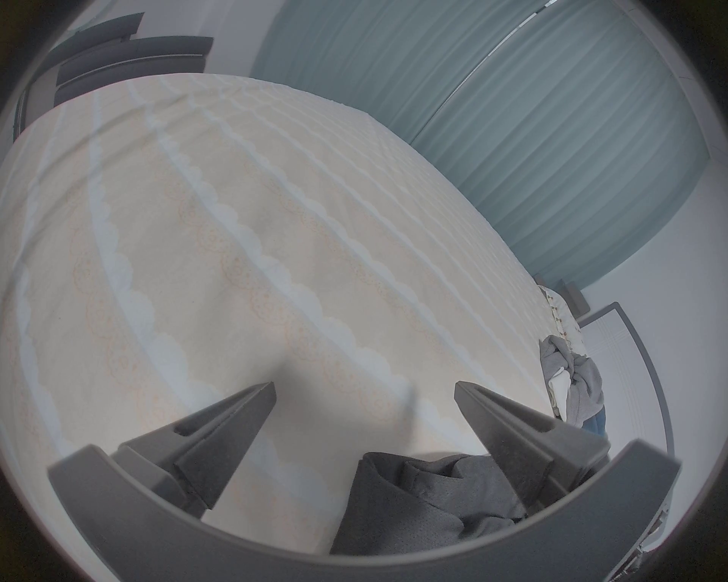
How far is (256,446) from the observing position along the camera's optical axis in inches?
2.64

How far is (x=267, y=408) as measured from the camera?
0.077 meters

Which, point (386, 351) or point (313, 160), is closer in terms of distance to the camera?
point (386, 351)

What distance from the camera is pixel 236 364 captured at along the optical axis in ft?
0.266

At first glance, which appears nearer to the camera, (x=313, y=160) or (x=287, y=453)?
(x=287, y=453)

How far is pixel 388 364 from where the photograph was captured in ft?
0.419

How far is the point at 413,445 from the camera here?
0.104 metres

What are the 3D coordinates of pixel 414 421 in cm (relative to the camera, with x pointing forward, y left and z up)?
(11.5, -3.5, -8.7)

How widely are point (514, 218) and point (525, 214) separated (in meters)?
0.077

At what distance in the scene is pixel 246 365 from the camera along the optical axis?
83mm

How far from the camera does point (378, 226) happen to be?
8.37 inches

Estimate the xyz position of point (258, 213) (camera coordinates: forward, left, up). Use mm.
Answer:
(132, 78, 59)

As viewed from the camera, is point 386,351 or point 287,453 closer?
point 287,453

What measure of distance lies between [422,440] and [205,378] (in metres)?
0.133

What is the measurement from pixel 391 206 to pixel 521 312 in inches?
16.28

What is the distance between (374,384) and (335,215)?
0.150 meters

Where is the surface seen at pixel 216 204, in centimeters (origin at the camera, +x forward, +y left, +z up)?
(11.5, 10.5, 6.3)

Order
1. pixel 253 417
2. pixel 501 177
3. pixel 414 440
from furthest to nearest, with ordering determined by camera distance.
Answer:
1. pixel 501 177
2. pixel 414 440
3. pixel 253 417

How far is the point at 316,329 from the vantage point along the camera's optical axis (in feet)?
0.372

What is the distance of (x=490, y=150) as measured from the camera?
0.897 m

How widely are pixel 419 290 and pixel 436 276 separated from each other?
0.051 metres

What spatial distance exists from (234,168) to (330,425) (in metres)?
0.212

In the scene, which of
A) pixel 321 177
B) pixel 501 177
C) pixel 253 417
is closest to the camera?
pixel 253 417
